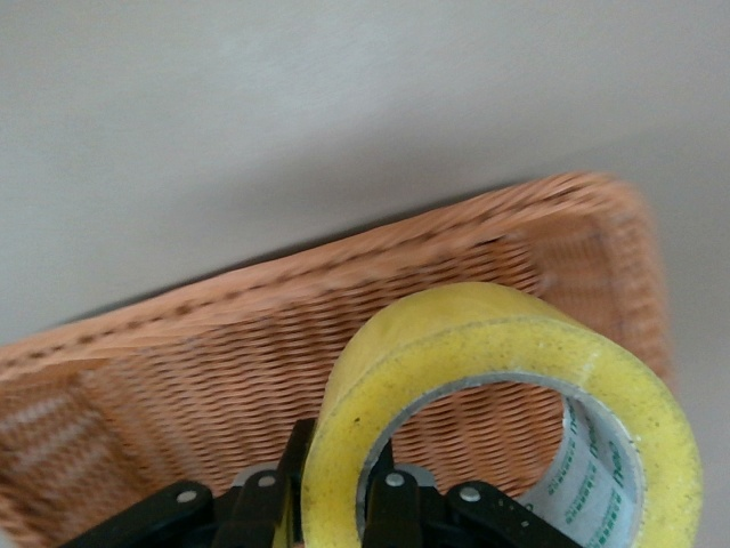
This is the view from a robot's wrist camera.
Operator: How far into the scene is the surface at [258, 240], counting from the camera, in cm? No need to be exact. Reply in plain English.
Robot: In camera coordinates, the surface at [258, 240] has a depth of 24 centimetres.
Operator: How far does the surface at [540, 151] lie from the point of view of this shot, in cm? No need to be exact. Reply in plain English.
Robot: The surface at [540, 151] is at a depth of 23 centimetres.
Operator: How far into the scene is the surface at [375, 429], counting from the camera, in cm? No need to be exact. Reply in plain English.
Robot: The camera sees the surface at [375, 429] at a depth of 11 centimetres.
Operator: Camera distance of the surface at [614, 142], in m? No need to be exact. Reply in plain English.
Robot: The estimated depth of the surface at [614, 142] from the camera is 0.23 metres.
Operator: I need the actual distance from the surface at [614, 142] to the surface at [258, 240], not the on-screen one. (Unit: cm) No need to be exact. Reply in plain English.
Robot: distance from the surface at [614, 142] to the surface at [258, 240] is roughly 19 centimetres
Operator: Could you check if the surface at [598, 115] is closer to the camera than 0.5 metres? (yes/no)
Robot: Yes.
